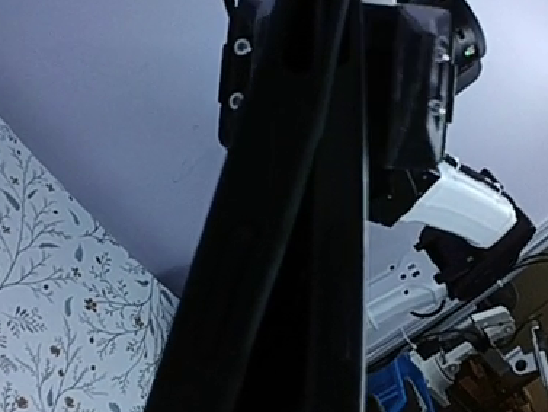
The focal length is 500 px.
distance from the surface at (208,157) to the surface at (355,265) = 64 cm
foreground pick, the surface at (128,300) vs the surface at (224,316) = the surface at (224,316)
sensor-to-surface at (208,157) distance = 69 cm
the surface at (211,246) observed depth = 7 cm
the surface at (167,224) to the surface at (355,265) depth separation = 66 cm
